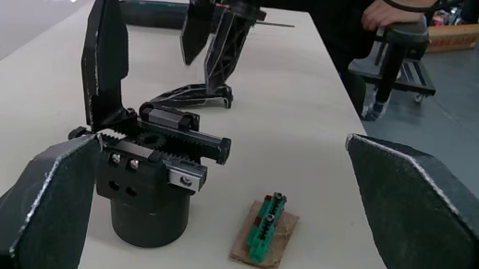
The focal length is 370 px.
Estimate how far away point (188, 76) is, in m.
0.411
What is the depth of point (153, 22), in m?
0.553
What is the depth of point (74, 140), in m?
0.089
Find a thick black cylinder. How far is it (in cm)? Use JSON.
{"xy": [144, 230], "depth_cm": 20.3}
